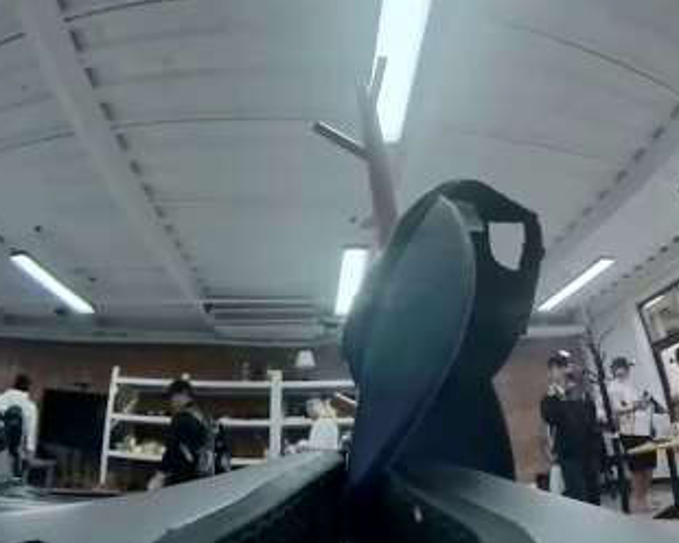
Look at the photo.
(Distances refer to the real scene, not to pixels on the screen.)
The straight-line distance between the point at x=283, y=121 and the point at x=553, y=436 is 2.8 m.
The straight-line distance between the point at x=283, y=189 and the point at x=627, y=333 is 4.4 m.
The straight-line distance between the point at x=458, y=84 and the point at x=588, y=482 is 2.7 m.
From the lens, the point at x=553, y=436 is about 2.0 m away.
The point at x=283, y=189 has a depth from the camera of 2.3 m.
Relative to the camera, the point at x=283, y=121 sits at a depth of 1.8 m.
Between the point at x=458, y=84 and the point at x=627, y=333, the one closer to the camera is the point at x=458, y=84.
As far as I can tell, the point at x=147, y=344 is 3.9 m from the camera.
